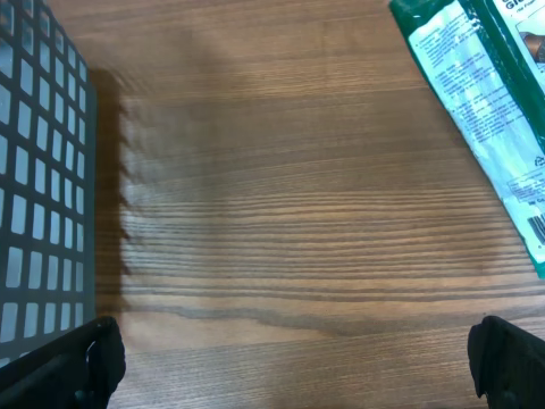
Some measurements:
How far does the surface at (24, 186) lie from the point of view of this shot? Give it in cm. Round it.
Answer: 28 cm.
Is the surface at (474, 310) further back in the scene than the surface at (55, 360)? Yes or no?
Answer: Yes.
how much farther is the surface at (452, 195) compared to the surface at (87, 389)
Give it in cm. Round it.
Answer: 30 cm.
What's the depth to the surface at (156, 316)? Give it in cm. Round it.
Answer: 38 cm.
